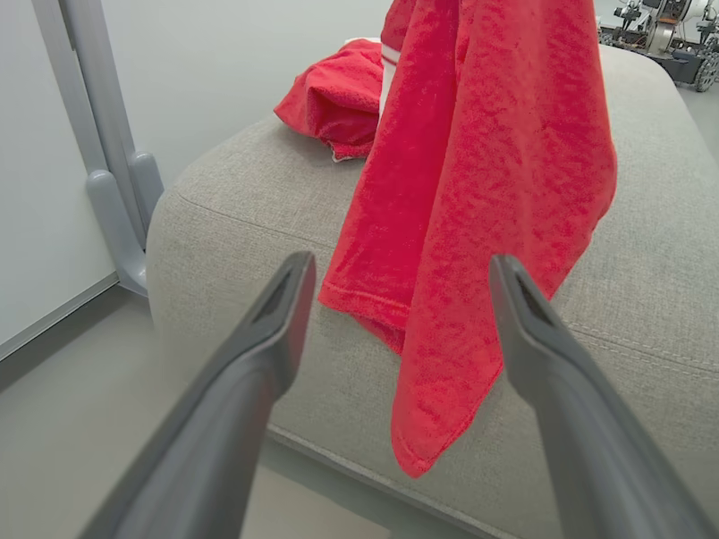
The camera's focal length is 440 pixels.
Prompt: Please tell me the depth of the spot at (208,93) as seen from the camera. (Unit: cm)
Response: Looks like 72 cm.

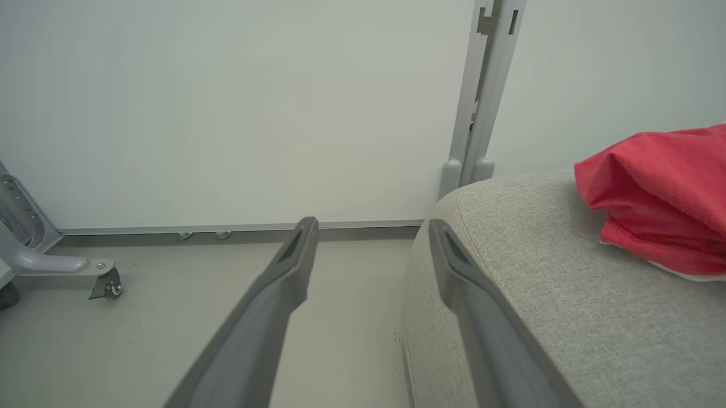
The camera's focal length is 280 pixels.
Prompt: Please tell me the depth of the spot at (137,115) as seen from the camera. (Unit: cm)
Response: Looks like 51 cm.

